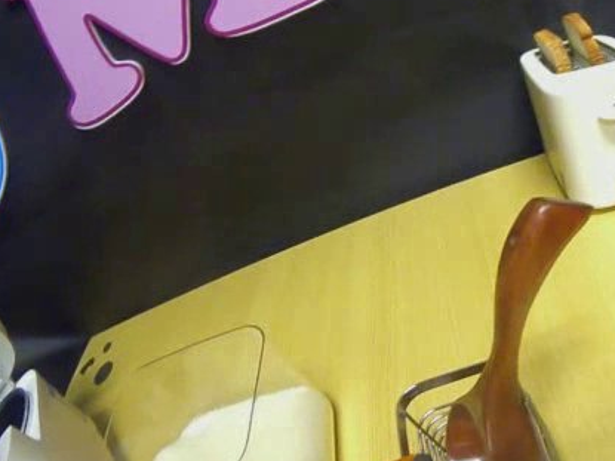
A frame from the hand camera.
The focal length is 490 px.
The distance from the white toaster @ column 603, row 117 to point column 283, row 291 is 44 centimetres.
Point column 532, row 239 lies at a distance from the wooden spoon @ column 517, row 309 of about 4 centimetres.
The actual distance between point column 550, row 188 and point column 500, row 71 is close to 18 centimetres.
The z-distance from the camera to the wooden spoon @ column 517, row 309 is 20 centimetres.
For point column 191, row 277 versus the white toaster @ column 603, row 117, closer to the camera is the white toaster @ column 603, row 117.
